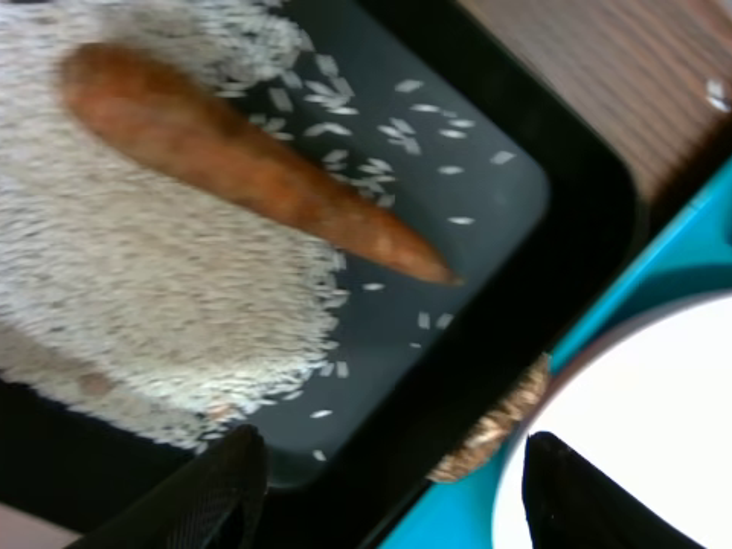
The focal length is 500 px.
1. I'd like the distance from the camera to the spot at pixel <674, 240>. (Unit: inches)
Around 6.8 inches.
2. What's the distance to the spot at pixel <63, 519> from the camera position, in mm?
Around 159 millimetres.
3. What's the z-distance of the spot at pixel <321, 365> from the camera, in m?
Around 0.186 metres.
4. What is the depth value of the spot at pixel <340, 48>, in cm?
Around 14.7 centimetres.
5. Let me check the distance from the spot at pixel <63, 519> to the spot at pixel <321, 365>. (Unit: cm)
Around 9.3 centimetres.
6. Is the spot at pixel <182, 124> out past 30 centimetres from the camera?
No.
